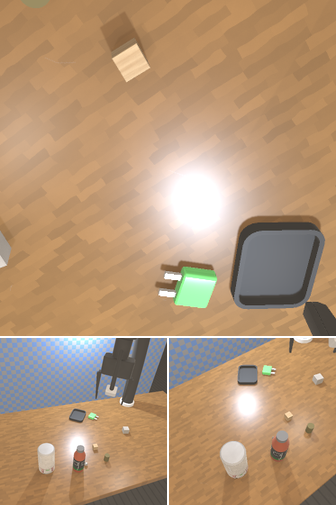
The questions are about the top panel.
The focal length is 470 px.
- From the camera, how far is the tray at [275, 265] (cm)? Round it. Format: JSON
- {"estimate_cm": 48}
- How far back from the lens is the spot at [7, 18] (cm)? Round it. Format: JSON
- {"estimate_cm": 34}
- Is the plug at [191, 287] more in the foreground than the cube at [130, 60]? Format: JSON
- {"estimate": false}
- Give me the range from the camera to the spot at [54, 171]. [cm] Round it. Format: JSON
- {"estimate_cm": 40}
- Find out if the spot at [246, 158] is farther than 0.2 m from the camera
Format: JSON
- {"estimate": true}
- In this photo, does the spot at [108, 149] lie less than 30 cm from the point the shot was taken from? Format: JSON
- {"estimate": false}
